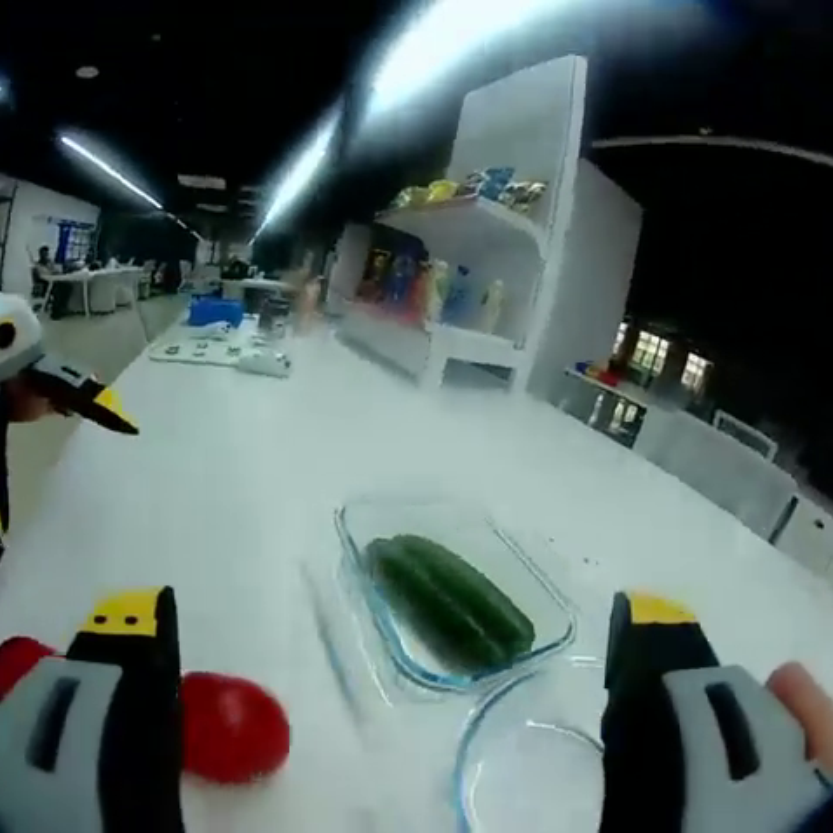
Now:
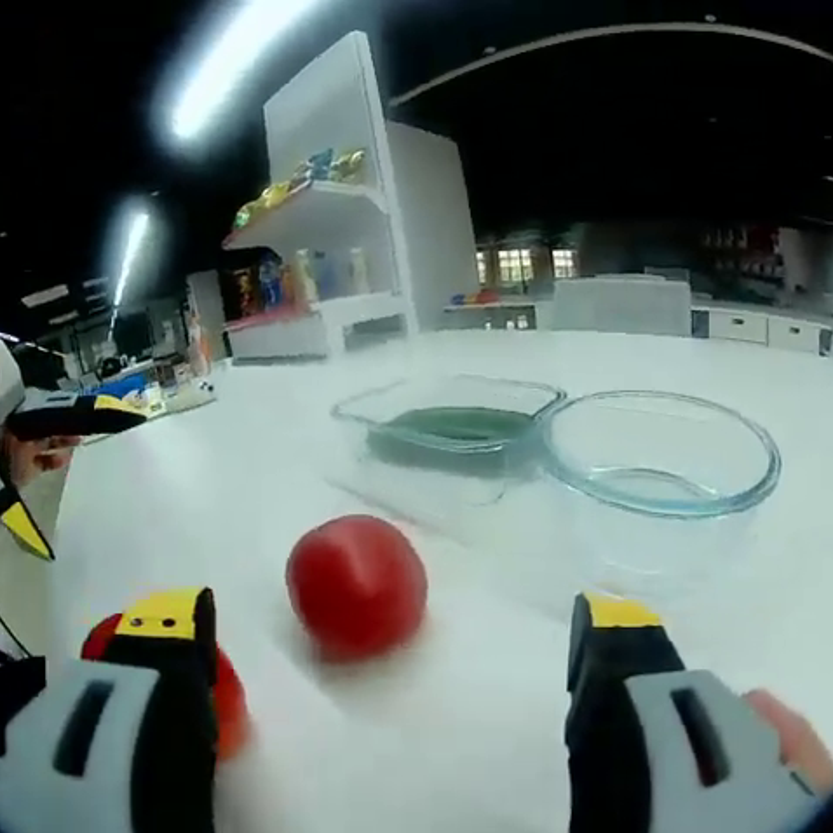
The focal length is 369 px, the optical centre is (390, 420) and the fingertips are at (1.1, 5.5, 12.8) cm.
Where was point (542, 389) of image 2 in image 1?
[561, 606]
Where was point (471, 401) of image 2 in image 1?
[492, 569]
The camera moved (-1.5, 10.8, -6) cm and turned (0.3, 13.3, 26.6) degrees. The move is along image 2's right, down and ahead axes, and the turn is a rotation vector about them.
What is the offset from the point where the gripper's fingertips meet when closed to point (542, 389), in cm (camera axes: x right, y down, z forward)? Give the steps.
Same point in image 1: (561, 606)
Lens distortion: too large to triangulate
Depth ≈ 31.0 cm
Right of the camera ≈ 13.7 cm
Down from the camera ≈ -2.7 cm
Offset = (right, down, depth) - fingertips = (13.7, -2.7, 31.0) - (1.1, 5.5, 12.8) = (12.6, -8.2, 18.2) cm
Between the fingers? no
